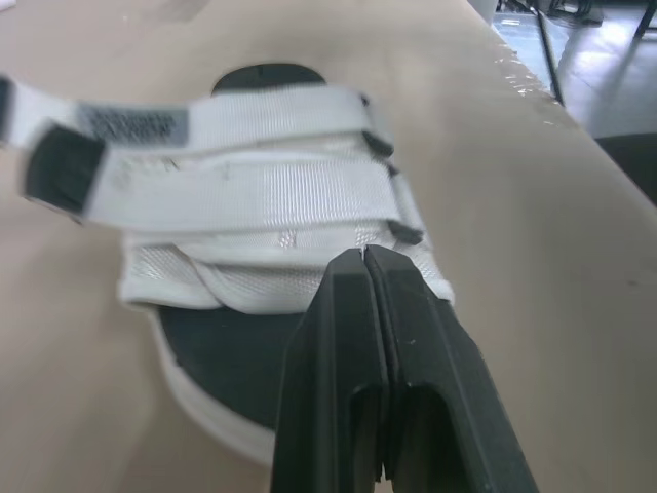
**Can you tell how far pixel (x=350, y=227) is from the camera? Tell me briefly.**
It's roughly 5.3 in from the lens.

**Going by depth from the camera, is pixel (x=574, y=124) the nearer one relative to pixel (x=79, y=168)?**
No

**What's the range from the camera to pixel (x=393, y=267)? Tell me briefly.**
Close to 3.0 in.

